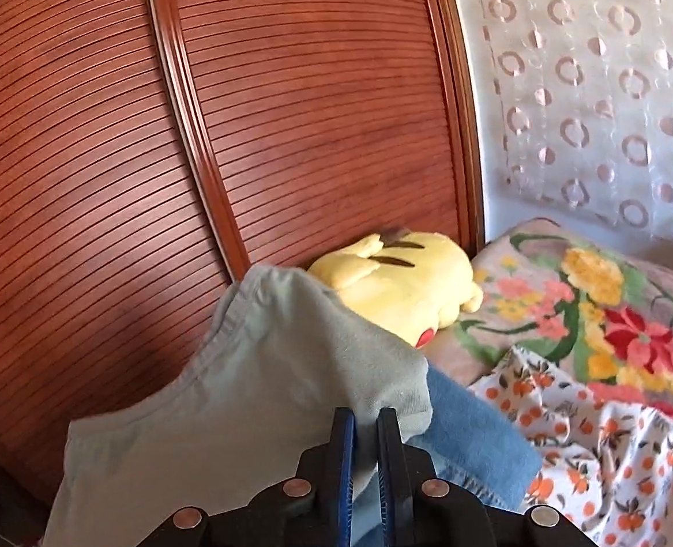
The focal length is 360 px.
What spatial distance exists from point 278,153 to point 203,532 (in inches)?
27.94

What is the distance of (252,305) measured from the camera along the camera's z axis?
0.176 meters

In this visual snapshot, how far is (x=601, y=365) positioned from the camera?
530 mm

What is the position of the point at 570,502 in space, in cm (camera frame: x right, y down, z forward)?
(28.2, 26.4, 29.9)

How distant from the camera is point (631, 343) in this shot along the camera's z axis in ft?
1.794

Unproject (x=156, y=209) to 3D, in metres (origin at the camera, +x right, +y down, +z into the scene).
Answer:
(-0.336, -0.131, 0.614)

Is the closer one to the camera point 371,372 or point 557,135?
point 371,372

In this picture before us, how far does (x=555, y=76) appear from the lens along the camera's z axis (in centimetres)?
130.9

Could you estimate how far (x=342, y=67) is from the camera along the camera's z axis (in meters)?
0.717

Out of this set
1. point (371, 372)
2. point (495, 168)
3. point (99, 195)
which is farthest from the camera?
point (495, 168)

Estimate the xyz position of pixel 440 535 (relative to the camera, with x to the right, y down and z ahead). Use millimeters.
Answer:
(22, 55, 59)

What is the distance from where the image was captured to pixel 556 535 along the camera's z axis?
4.9 cm

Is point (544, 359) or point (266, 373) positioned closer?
point (266, 373)

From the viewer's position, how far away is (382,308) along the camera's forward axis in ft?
1.992

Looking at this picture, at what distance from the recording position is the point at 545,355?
1.917 feet

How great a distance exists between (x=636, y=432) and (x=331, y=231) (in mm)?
727

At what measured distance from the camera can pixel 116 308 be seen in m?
0.602

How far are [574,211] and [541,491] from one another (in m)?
1.647

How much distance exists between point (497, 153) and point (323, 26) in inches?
57.30

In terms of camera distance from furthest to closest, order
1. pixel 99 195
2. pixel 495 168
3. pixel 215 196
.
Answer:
pixel 495 168 > pixel 215 196 > pixel 99 195

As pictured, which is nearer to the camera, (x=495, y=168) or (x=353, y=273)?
(x=353, y=273)

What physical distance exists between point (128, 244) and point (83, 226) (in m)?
0.099
